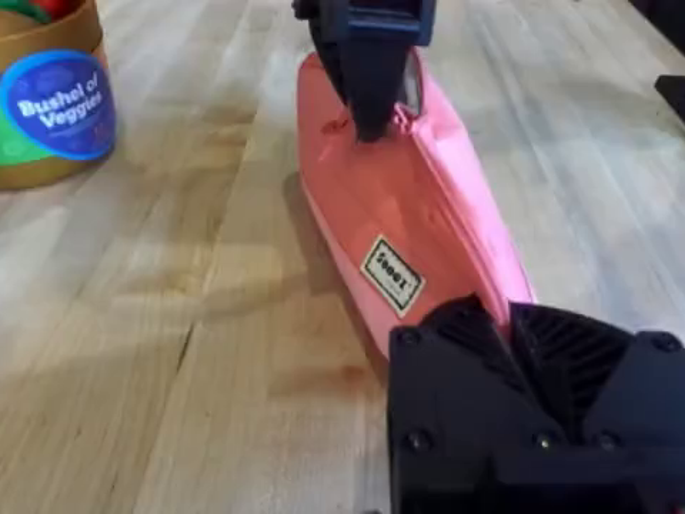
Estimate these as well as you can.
50 centimeters: is the veggie tub located at <13, 93> farther than that from the camera?
A: No
B: Yes
A

75 centimeters: is the spot at pixel <240, 153> farther than that from the camera?
A: Yes
B: No
B

27 centimeters: is the spot at pixel <637, 59> farther than that from the camera?
A: Yes
B: No
A

50 centimeters: is the spot at pixel <424, 240> farther than that from the camera?
A: Yes
B: No
B

